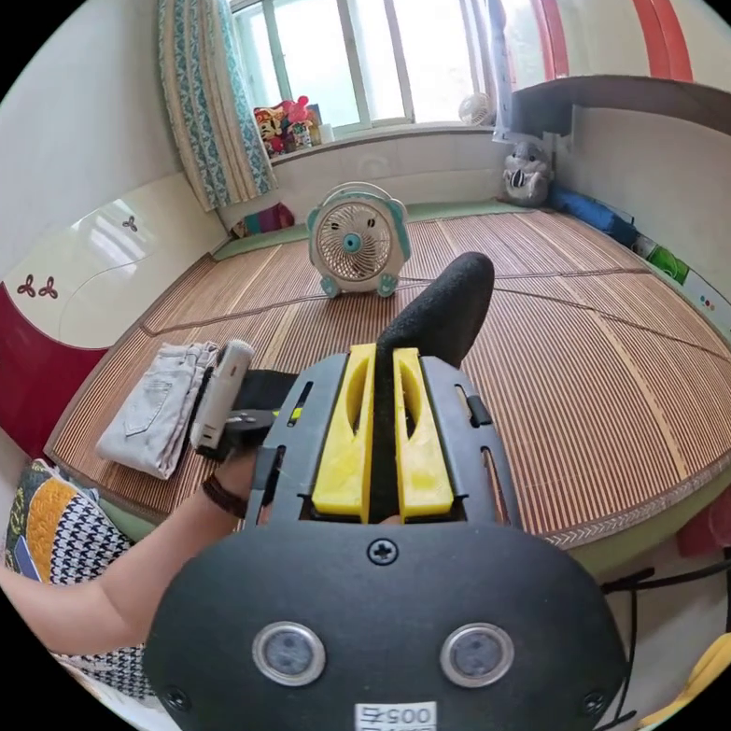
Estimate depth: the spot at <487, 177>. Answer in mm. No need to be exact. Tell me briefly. Maybe 1264 mm.
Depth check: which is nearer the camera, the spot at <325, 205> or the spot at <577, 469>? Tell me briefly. The spot at <577, 469> is closer.
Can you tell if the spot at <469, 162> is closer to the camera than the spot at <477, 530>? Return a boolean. false
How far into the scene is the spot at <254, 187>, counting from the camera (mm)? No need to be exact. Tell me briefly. It's roughly 1336 mm from the lens.
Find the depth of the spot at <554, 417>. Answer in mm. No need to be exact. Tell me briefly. Approximately 379 mm.
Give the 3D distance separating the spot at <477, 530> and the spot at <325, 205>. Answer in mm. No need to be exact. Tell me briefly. roughly 796 mm
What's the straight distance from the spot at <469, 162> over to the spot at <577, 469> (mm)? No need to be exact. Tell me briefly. approx 1715 mm
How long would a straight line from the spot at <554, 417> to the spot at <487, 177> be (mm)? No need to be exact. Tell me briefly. About 1607 mm apart.
